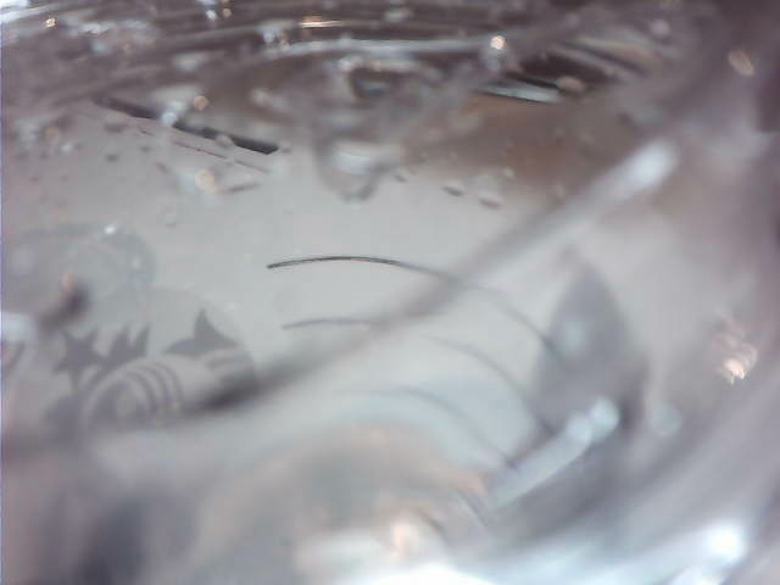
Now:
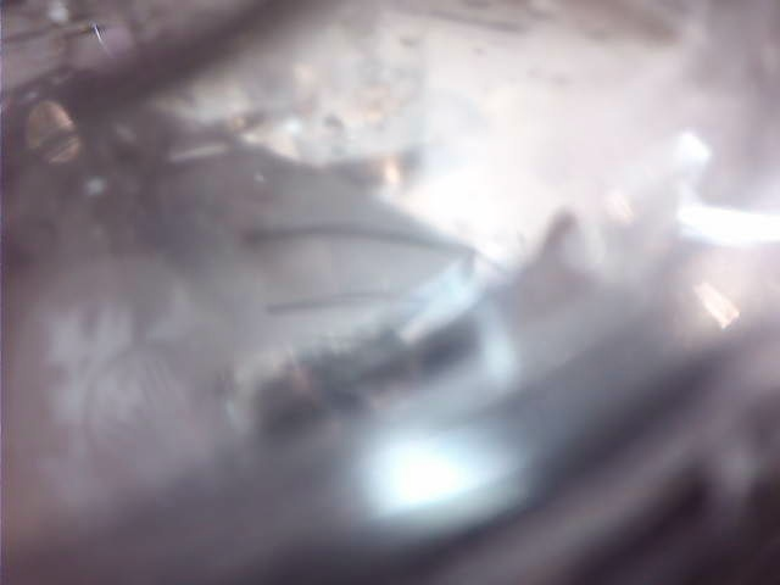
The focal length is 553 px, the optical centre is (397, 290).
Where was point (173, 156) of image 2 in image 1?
out of view
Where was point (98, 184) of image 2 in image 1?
out of view
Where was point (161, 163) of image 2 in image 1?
out of view
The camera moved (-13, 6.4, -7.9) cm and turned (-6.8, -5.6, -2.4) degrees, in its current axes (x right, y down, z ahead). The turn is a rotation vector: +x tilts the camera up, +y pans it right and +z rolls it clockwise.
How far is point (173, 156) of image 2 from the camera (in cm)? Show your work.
Match in image 1: out of view, so can't triangulate
Depth: about 29.0 cm
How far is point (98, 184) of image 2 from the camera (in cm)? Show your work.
Match in image 1: out of view, so can't triangulate
Depth: about 27.4 cm
